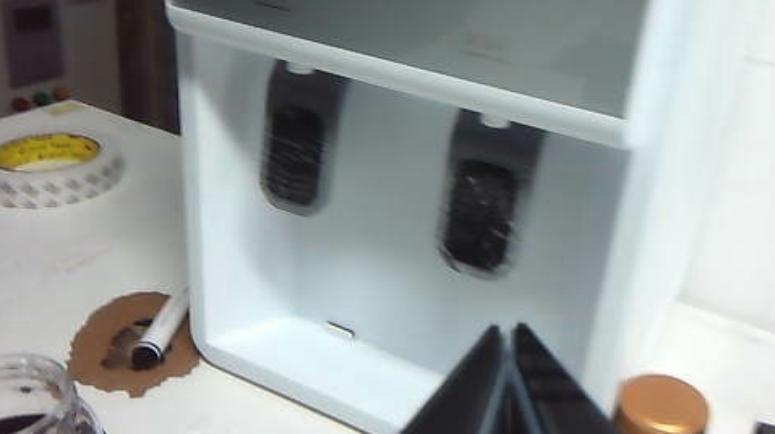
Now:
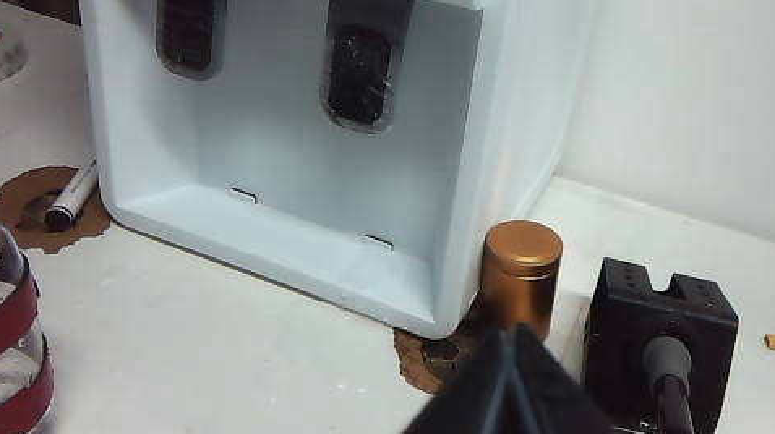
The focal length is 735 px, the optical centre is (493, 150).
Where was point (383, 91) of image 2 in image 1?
[507, 233]
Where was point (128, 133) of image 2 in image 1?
[225, 266]
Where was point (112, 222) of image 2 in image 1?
[201, 360]
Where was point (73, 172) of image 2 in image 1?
[164, 299]
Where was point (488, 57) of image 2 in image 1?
[636, 201]
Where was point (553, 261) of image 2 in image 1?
[698, 430]
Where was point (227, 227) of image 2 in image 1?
[324, 370]
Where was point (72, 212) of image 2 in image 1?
[160, 349]
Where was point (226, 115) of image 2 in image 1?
[327, 246]
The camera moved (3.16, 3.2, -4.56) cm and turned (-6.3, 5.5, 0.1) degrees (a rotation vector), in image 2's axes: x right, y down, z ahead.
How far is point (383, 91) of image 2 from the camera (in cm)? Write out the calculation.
In image 1: (507, 233)
Lens distortion: small
With the camera's turn undone = (507, 233) rotated by (6.3, -5.5, -0.1) degrees = (436, 152)
Parallax in y = 152 - 91 = 61 px
Pixels from centre = 152 - 150 = 2 px
Depth = (focal length * move down - pixels from centre * move ahead) / parallax = (735 * 3.2 - 2 * (-4.56)) / 61 = (2352 - (-9.12)) / 61 = 2361.12 / 61 = 38.7 cm
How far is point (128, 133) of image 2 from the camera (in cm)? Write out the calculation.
In image 1: (225, 266)
Lens distortion: small
With the camera's turn undone = (225, 266) rotated by (6.3, -5.5, -0.1) degrees = (146, 188)
Parallax in y = 188 - 133 = 55 px
Pixels from centre = 188 - 150 = 38 px
Depth = (focal length * move down - pixels from centre * move ahead) / parallax = (735 * 3.2 - 38 * (-4.56)) / 55 = (2352 - (-173.28)) / 55 = 2525.28 / 55 = 45.9 cm
